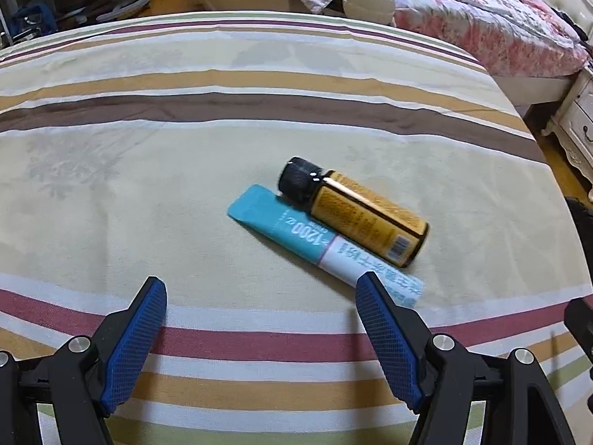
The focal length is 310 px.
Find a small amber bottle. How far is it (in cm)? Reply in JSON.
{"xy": [357, 213], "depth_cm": 12.8}
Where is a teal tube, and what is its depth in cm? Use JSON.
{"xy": [306, 239], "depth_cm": 13.2}
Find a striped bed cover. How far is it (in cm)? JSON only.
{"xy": [104, 165], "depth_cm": 16.5}
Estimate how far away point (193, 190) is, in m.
0.16
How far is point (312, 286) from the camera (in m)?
0.13
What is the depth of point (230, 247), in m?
0.14
